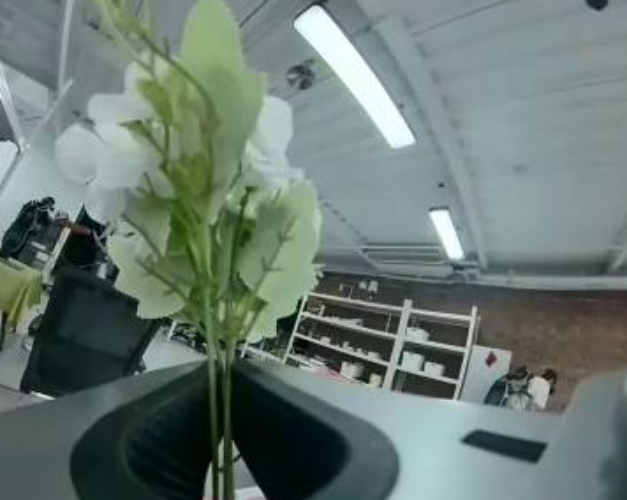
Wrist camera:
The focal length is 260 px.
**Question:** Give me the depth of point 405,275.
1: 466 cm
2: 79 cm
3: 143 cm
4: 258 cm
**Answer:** 1

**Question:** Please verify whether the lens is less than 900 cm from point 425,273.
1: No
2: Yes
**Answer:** 2

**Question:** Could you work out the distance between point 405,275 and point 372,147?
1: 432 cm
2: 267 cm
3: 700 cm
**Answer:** 2

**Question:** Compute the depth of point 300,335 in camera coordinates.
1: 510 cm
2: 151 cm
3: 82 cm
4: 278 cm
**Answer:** 1

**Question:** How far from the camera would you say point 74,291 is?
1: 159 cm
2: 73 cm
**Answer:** 2

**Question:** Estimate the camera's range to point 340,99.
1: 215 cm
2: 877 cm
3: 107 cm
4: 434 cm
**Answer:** 1

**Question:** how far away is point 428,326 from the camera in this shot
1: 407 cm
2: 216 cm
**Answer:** 1

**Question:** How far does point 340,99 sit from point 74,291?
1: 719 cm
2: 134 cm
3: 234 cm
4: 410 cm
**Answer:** 3

